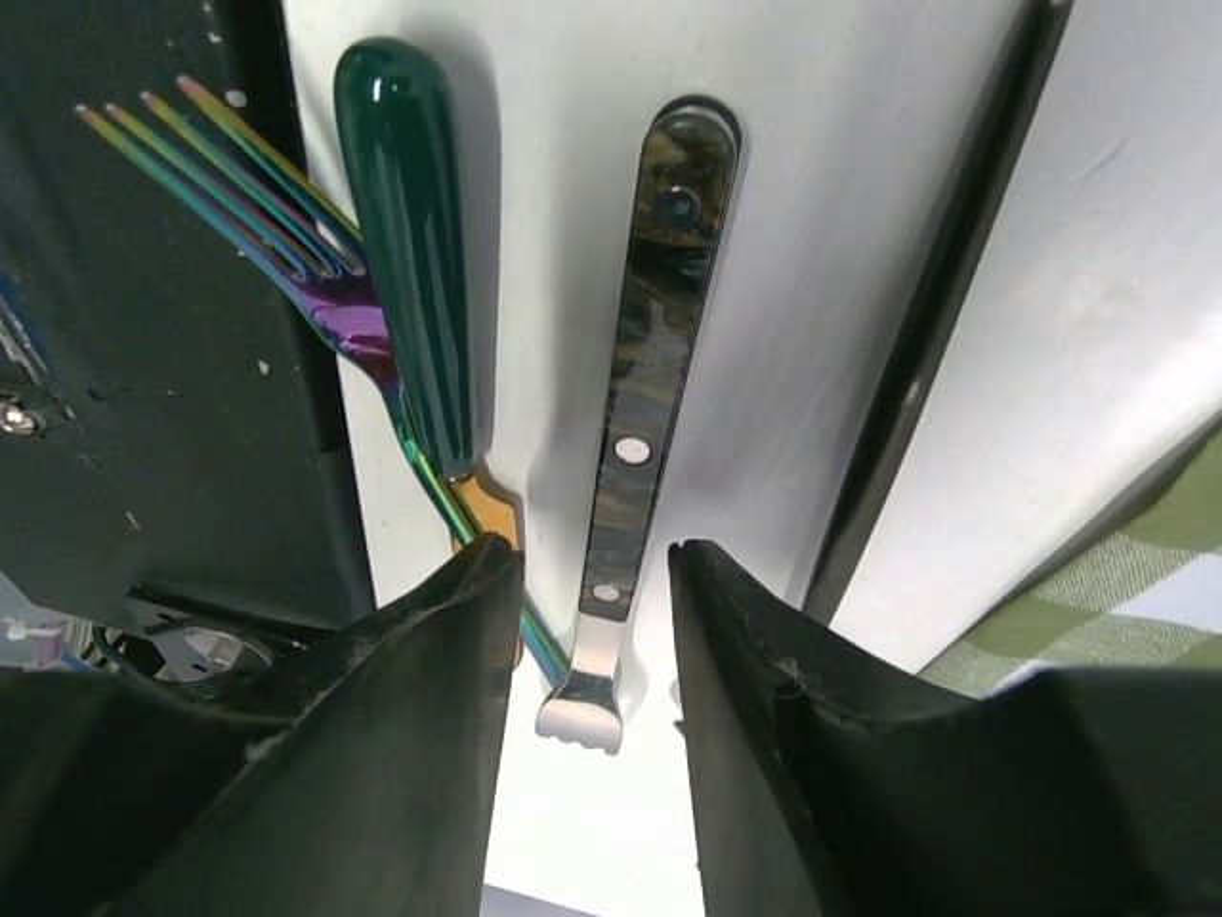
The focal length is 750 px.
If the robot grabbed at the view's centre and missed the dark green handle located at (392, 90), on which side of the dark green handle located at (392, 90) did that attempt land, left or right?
Right

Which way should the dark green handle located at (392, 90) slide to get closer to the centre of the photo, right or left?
Right

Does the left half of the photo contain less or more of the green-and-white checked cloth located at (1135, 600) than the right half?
Less

